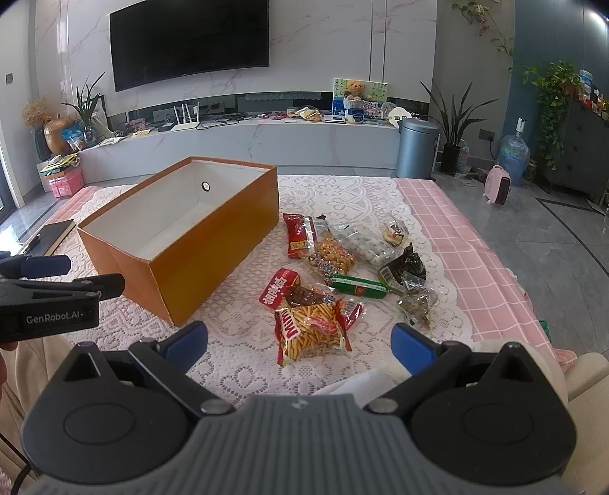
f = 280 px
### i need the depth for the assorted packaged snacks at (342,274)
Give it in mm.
423 millimeters.

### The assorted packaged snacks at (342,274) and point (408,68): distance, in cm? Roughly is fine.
196 centimeters.

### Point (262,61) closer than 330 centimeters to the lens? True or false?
True.

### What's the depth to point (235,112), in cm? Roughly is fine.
187 centimeters.

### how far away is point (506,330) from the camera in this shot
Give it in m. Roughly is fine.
0.34 meters.

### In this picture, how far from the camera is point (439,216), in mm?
582 millimeters.

